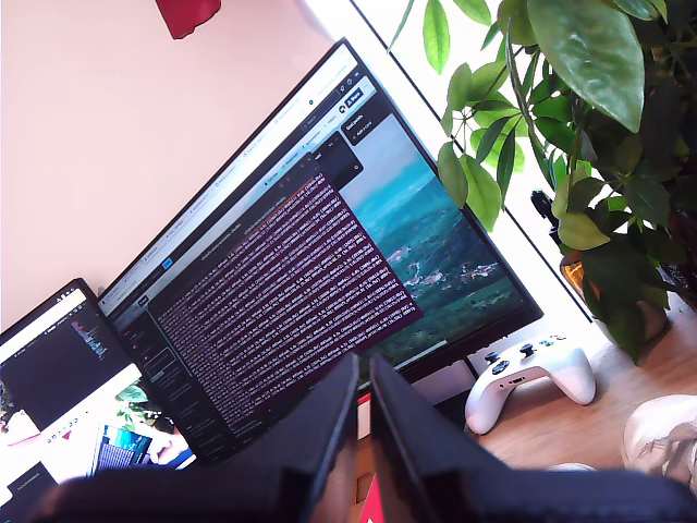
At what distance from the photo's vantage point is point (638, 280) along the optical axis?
42.3cm

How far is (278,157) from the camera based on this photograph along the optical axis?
0.545 metres

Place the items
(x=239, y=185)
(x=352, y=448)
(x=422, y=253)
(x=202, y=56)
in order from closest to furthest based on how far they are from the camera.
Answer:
(x=352, y=448) < (x=422, y=253) < (x=239, y=185) < (x=202, y=56)

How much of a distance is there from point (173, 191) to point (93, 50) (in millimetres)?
232

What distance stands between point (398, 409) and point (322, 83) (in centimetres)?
45.4

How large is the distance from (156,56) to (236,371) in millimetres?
453

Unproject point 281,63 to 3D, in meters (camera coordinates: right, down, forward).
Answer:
(-0.095, -0.257, 0.646)

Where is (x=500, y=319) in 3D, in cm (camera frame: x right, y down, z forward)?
(14.1, 5.7, 48.2)

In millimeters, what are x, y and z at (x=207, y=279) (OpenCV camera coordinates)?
(-190, 23, 639)

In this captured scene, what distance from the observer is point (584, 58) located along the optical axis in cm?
35.0

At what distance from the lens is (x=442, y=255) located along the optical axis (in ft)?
1.609

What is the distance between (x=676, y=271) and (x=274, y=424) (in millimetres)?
491

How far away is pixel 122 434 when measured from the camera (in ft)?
2.656

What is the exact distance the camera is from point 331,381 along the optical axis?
11.1 centimetres

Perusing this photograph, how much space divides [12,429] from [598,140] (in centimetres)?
96.6

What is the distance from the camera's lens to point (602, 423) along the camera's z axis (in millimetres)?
460

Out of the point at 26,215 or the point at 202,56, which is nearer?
the point at 202,56

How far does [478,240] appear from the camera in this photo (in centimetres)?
47.1

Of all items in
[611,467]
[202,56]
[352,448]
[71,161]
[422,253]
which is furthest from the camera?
[71,161]

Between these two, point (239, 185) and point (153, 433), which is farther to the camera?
point (153, 433)

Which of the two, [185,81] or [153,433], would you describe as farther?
[153,433]

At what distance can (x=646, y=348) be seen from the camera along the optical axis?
514 millimetres

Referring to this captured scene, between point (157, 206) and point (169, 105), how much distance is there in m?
0.154
